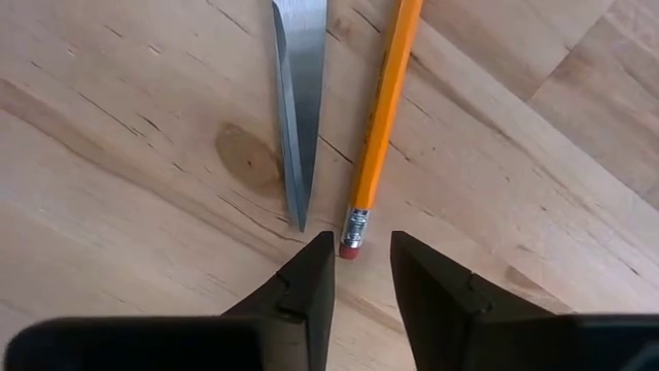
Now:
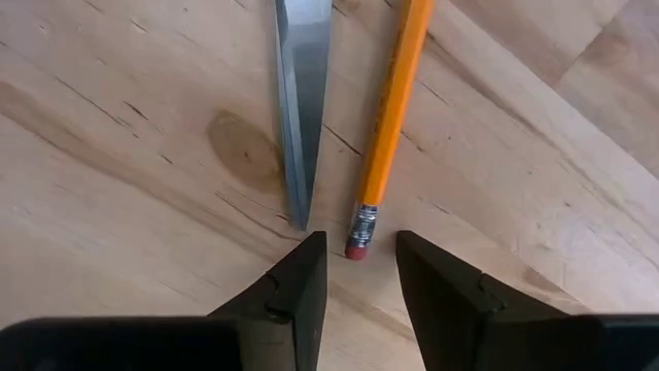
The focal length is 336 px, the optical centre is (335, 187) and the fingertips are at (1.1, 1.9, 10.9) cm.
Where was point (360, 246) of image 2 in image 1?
[352, 247]
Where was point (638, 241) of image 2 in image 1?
[610, 243]
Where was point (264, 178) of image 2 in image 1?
[265, 184]
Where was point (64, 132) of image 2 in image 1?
[86, 141]
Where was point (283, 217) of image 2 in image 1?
[283, 220]
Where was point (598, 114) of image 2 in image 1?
[569, 127]
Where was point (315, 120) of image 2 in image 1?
[312, 132]
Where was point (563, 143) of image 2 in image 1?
[537, 152]
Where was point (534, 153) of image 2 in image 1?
[511, 161]
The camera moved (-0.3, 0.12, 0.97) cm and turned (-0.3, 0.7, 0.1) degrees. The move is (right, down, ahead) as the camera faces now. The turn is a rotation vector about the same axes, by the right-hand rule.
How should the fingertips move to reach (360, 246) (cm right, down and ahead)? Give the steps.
Same point in image 1: (352, 247)
Lens distortion: small
Without the rotation = (352, 247) rotated by (0.3, -0.7, -0.1) degrees = (348, 245)
Shift in x = 348 - 360 = -12 px
Pixels from centre = 348 - 335 = 13 px
Depth = (focal length * move right - pixels from centre * move ahead) / shift = (336 * (-0.3) - 13 * 0.97) / (-12) = (-100.8 - 12.61) / (-12) = -113.41 / (-12) = 9.5 cm
Right of the camera = (x - centre x) * depth / focal length = (360 - 335) * 9.5 / 336 = 0.7 cm
Down from the camera = (y - centre y) * depth / focal length = (246 - 187) * 9.5 / 336 = 1.7 cm
Offset = (right, down, depth) - fingertips = (0.7, 1.7, 9.5) - (1.1, 1.9, 10.9) = (-0.4, -0.2, -1.4) cm
Between the fingers? yes
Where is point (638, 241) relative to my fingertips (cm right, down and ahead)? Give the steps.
Same point in image 1: (610, 243)
Lens distortion: small
Without the rotation = (610, 243) rotated by (0.3, -0.7, -0.1) degrees = (603, 240)
Shift in x = 603 - 638 = -35 px
Pixels from centre = 603 - 335 = 268 px
Depth = (focal length * move right - pixels from centre * move ahead) / shift = (336 * (-0.3) - 268 * 0.97) / (-35) = (-100.8 - 259.96) / (-35) = -360.76 / (-35) = 10.3 cm
Right of the camera = (x - centre x) * depth / focal length = (638 - 335) * 10.3 / 336 = 9.3 cm
Down from the camera = (y - centre y) * depth / focal length = (241 - 187) * 10.3 / 336 = 1.7 cm
Offset = (right, down, depth) - fingertips = (9.3, 1.7, 10.3) - (1.1, 1.9, 10.9) = (8.2, -0.2, -0.6) cm
Between the fingers? no
